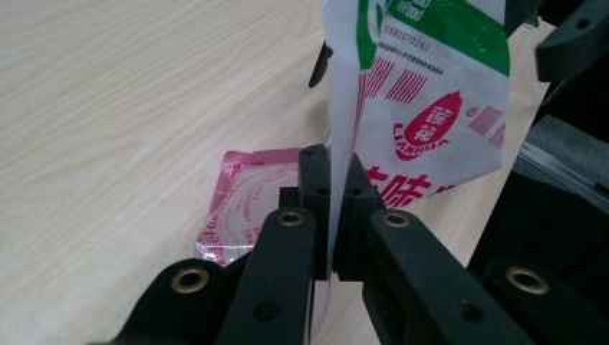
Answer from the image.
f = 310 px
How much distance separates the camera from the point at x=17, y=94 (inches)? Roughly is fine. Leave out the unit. 9
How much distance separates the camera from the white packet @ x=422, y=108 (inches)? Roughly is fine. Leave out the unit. 5
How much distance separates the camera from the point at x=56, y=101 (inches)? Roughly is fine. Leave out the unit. 10
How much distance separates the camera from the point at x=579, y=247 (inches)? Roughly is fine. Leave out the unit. 13
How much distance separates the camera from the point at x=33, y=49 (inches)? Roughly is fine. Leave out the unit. 11
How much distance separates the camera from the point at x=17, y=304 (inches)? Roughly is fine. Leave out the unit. 7
